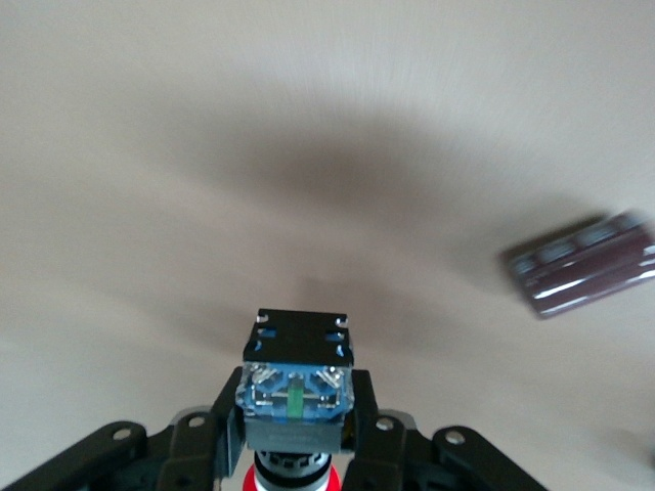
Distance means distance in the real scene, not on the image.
d(the spot at pixel (601,181), the spot at pixel (184,37)): 7.5 inches
estimated depth of the spot at pixel (571,428): 8.3 inches
the spot at pixel (601,181) depth (from camera): 6.7 inches
the spot at pixel (274,172) observed depth: 7.2 inches
camera depth of the spot at pixel (184,37): 6.6 inches
depth reading for the spot at pixel (524,65): 6.3 inches
estimated depth of the spot at pixel (539,181): 6.8 inches
